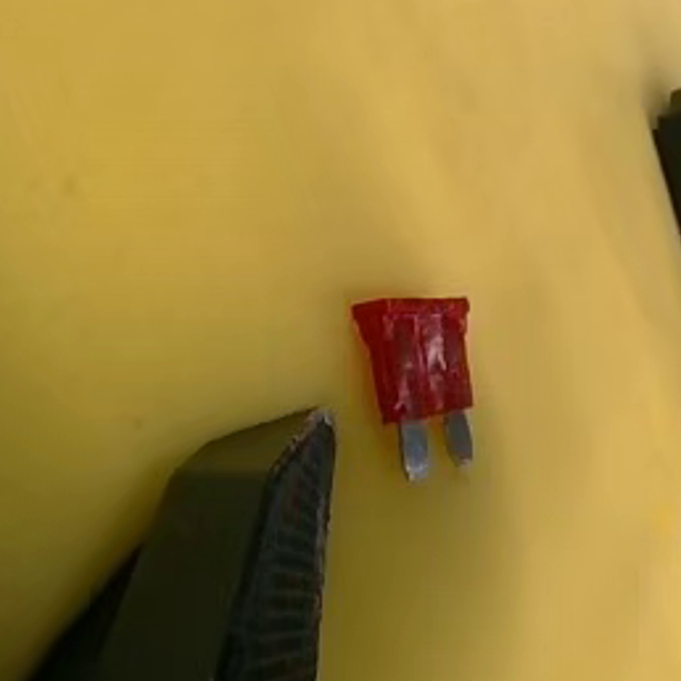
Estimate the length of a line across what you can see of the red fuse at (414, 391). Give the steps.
Physical size ≈ 2.0 cm
Edges: (409, 300), (419, 479)
Size in pixels = √((419 − 409)² + (479 − 300)²) = 179 px
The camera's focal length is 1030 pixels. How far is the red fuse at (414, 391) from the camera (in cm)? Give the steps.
Distance from the camera = focal length × physical size / size in pixels = 1030 × 2.0 / 179 = 11.5 cm
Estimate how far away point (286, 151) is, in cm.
10.9
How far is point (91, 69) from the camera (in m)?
0.088
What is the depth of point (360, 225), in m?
0.119
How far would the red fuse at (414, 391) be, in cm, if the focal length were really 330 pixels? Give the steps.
Distance from the camera = focal length × physical size / size in pixels = 330 × 2.0 / 179 = 3.7 cm
